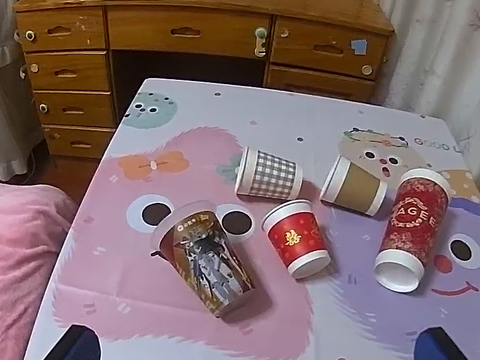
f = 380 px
Turned a quarter turn clockwise, would the grey checked cup at pixel column 269, row 172 sit above the tall red patterned cup at pixel column 411, row 229 in the picture?
yes
To push the grey checked cup at pixel column 269, row 172 closer to the tall red patterned cup at pixel column 411, row 229, which way in the camera image should the gripper shove it, left or right?
right
If I drag the brown cup at pixel column 354, row 187 straight away from the dark printed cup at pixel column 210, row 268, which way does it move in the image, right or left?
right
Suppose a gust pushed the dark printed cup at pixel column 210, row 268 leftward in the camera's view. Would that bring it nearer to the small red cup at pixel column 295, row 238 side to side?
no
